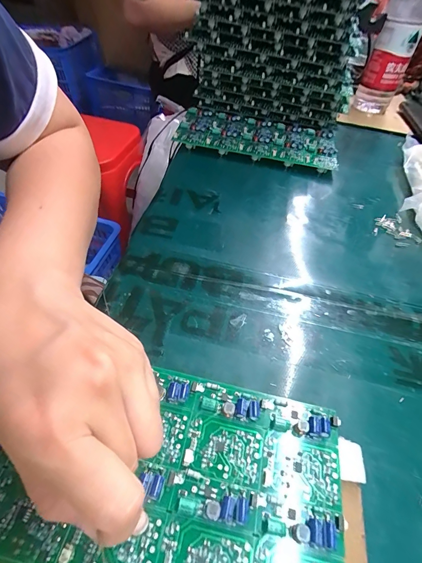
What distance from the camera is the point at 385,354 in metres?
0.238

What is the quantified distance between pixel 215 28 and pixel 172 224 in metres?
0.296

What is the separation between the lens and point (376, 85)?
21.01 inches

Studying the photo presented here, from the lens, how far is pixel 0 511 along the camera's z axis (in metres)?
0.149

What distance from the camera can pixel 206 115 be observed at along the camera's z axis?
443mm

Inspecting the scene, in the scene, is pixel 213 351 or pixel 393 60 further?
pixel 393 60

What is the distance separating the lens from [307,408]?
19.0cm

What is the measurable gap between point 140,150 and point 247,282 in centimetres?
86.7

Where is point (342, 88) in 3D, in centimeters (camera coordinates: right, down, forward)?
(18.7, -27.4, 42.4)

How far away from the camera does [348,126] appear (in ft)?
1.702

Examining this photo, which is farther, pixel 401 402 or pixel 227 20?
pixel 227 20

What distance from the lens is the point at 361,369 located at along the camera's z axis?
22.8cm

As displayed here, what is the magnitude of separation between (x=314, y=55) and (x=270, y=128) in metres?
0.099

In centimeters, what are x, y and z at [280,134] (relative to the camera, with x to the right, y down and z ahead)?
(10.0, -21.3, 43.2)

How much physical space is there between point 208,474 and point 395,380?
0.509ft

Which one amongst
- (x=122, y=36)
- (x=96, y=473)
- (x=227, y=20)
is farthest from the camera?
(x=122, y=36)

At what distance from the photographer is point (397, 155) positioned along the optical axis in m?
0.484

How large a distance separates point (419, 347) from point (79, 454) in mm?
256

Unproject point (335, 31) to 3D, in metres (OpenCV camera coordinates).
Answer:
(0.154, -0.309, 0.368)

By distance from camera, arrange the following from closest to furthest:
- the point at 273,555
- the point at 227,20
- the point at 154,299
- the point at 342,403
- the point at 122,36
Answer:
1. the point at 273,555
2. the point at 342,403
3. the point at 154,299
4. the point at 227,20
5. the point at 122,36

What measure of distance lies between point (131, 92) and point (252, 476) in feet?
5.714

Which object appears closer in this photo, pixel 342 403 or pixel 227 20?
pixel 342 403

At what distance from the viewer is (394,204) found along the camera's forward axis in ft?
1.203
